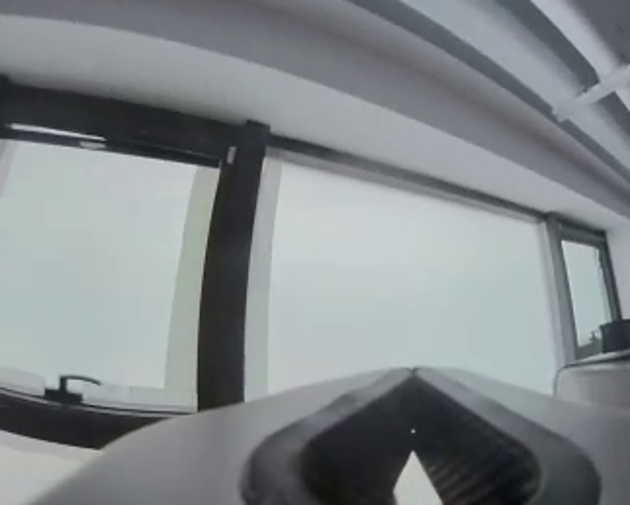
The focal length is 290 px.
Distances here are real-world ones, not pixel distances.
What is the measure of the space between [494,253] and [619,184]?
113.2 cm

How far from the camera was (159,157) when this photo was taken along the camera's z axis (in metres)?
0.896

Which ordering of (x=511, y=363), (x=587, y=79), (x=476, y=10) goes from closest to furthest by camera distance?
(x=476, y=10), (x=587, y=79), (x=511, y=363)

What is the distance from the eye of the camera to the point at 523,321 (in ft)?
3.959

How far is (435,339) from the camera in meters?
1.056

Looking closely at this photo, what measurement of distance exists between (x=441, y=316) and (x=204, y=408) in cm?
86.6

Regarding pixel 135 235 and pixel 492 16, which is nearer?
pixel 492 16

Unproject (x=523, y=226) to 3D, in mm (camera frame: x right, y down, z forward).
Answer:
(1152, -136, 1368)

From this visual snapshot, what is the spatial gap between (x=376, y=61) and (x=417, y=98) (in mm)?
178

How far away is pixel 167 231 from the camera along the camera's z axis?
0.898m

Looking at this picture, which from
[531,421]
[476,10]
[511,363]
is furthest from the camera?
[511,363]

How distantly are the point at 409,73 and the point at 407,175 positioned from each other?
0.396m

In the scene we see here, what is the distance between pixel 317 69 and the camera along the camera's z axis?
0.732 meters

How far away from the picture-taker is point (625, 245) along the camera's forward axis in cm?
142.6

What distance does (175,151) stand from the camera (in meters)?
0.889

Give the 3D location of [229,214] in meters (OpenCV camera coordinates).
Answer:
(-0.245, -0.106, 0.865)

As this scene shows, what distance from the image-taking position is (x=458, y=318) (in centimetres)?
110.8

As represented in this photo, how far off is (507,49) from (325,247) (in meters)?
0.906

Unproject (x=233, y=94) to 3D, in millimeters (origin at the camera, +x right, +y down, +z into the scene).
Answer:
(-249, -435, 797)

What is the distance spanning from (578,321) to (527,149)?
1.215 meters

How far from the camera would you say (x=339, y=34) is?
778mm

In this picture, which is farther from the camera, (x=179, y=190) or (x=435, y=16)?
(x=179, y=190)
